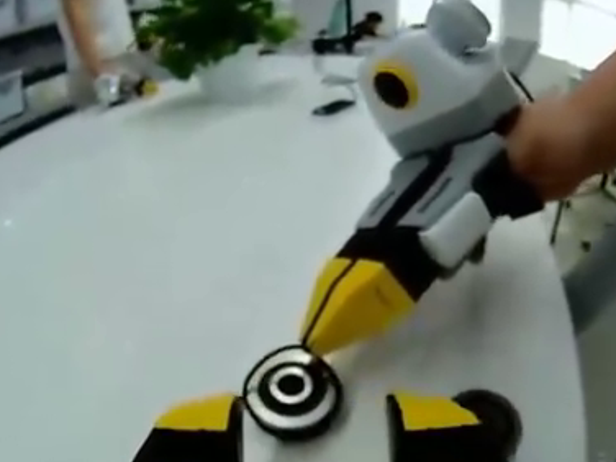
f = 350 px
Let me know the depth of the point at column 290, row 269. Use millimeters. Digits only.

250

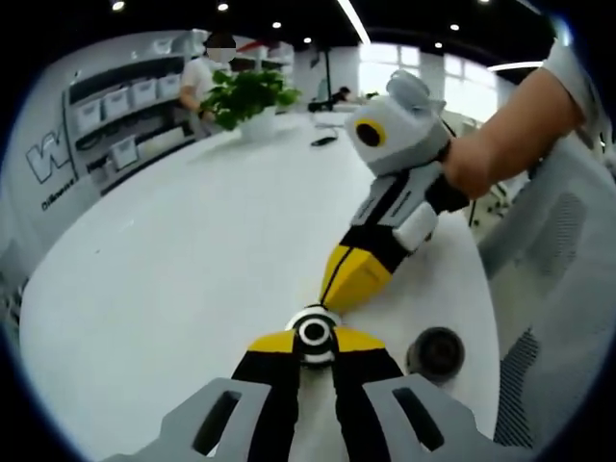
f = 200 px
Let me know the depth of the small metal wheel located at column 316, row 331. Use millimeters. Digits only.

126

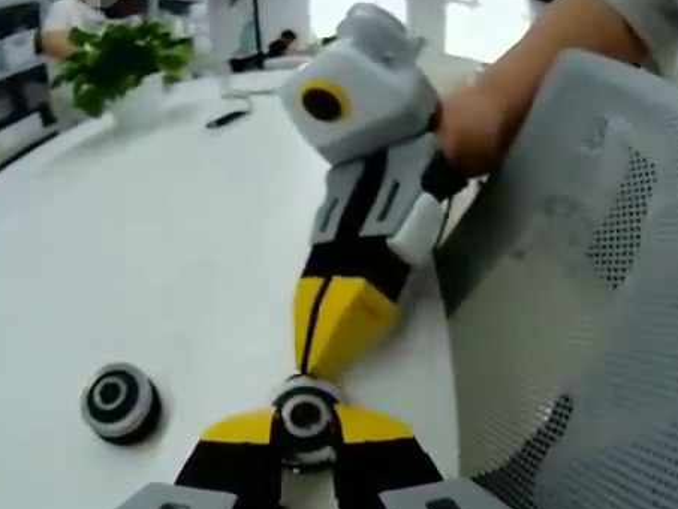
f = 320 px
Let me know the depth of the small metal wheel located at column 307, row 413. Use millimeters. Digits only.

124

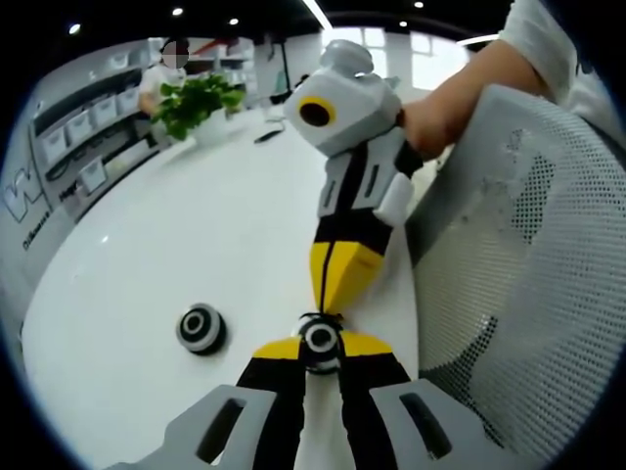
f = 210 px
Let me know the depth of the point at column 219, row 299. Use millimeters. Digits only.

172

